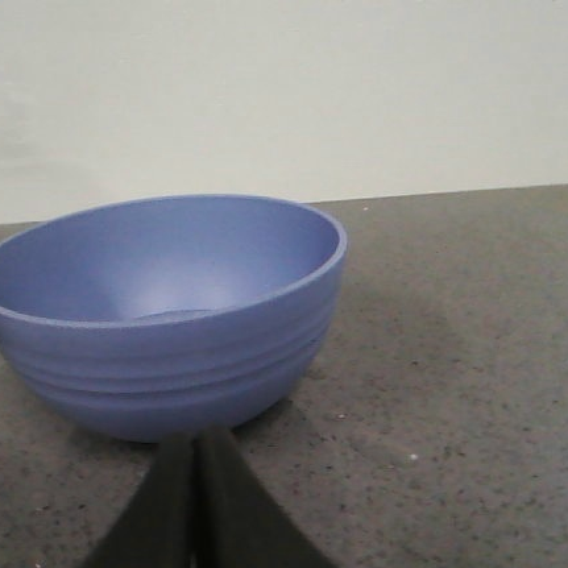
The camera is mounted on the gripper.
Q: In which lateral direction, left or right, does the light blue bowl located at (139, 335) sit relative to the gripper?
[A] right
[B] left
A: B
